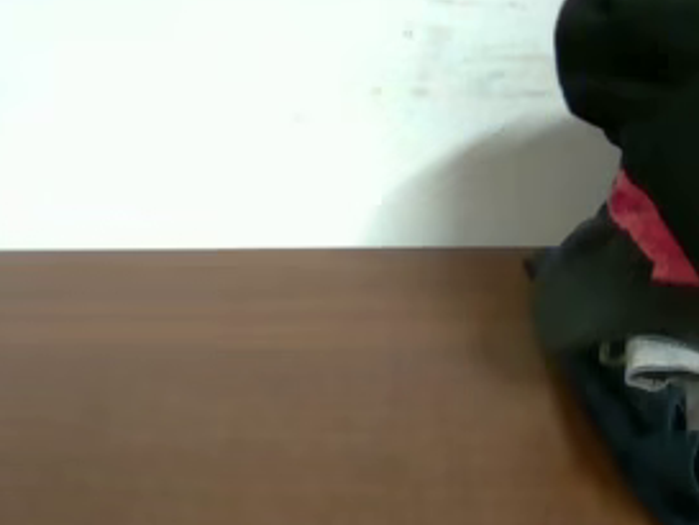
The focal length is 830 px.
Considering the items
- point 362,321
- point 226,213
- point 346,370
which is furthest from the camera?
point 226,213

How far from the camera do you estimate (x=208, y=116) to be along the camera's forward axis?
0.601 m

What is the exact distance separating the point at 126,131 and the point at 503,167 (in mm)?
271

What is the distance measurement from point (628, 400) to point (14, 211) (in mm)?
480

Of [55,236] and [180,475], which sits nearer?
[180,475]

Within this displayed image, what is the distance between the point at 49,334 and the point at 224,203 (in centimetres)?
16.5

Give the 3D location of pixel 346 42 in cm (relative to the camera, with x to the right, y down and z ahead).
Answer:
(-0.1, -14.6, 57.2)

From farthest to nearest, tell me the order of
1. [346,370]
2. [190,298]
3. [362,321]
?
1. [190,298]
2. [362,321]
3. [346,370]

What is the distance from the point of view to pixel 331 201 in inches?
24.45

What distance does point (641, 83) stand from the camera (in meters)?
0.371

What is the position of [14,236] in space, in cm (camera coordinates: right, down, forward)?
(-25.8, -1.9, 65.2)

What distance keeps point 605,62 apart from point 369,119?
22.5cm

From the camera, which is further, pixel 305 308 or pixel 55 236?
pixel 55 236

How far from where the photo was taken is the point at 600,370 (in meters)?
0.396

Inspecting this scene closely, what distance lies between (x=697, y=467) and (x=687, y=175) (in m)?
0.118

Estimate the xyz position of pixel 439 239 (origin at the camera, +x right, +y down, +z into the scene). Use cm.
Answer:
(6.8, -1.6, 62.6)

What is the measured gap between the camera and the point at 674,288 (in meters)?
0.366

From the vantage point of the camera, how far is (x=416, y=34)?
1.856 ft

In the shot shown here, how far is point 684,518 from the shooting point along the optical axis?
1.064 feet

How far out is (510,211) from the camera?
61.3 cm

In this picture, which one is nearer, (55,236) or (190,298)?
(190,298)

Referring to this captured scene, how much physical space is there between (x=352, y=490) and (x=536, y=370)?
0.473ft

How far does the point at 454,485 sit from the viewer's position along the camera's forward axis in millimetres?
374
